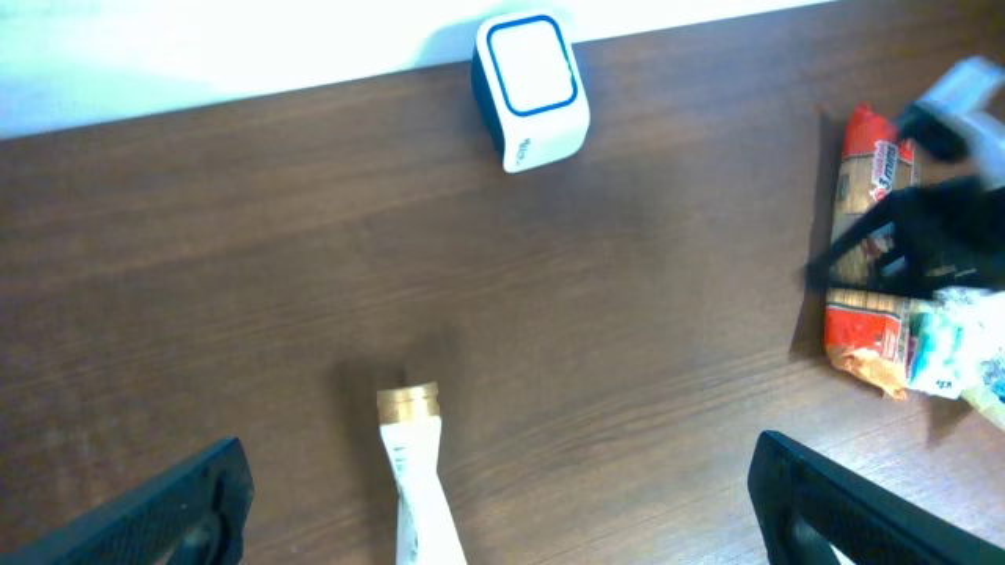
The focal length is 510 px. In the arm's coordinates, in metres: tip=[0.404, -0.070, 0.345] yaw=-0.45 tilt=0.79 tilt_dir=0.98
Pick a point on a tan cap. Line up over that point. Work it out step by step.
Tan cap: at (405, 405)
Where the gripper would land: (442, 458)
Offset right in the picture ≈ -0.032 m
Offset up in the picture ≈ 0.038 m
Picture right, in the arm's axes = (cos(yaw), sin(yaw)) = (cos(-0.45), sin(-0.45)) = (0.900, -0.435)
Picture up, in the arm's axes = (-sin(yaw), cos(yaw)) = (0.435, 0.900)
Move = offset right × picture right + offset up × picture up = -0.032 × (0.900, -0.435) + 0.038 × (0.435, 0.900) = (-0.012, 0.048) m
New position = tip + move = (0.404, -0.070) + (-0.012, 0.048) = (0.392, -0.022) m
Distance to move = √((-0.012)² + 0.048²) = 0.049 m
Lined up already (within 0.02 m)? 0.049 ≥ 0.02, so no
